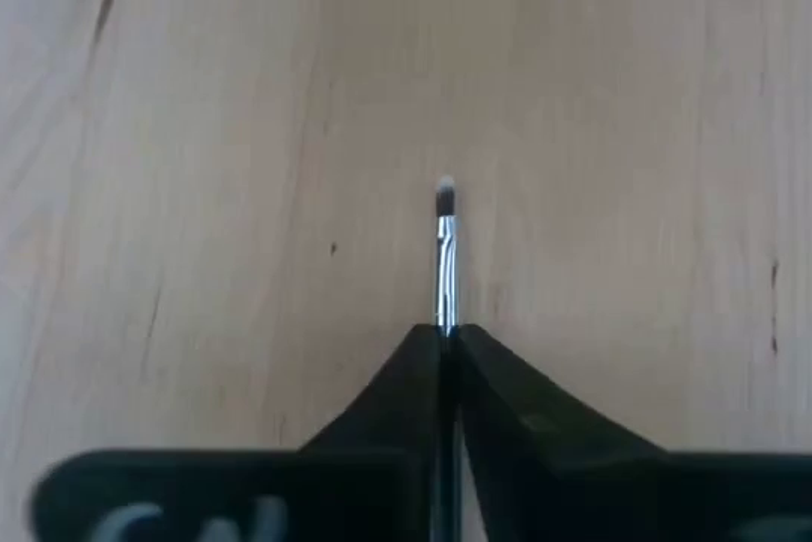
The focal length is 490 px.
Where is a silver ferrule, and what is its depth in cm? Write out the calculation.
Location: (447, 306)
Edges: (445, 216), (445, 336)
Size in the image = 336 - 216 = 120 px
Actual size ≈ 2.5 cm
Distance from the camera = focal length * actual size / size in the image = 490 * 2.5 / 120 = 10.2 cm
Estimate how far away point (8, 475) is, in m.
0.102
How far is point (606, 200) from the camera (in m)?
0.100
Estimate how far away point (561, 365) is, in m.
0.097
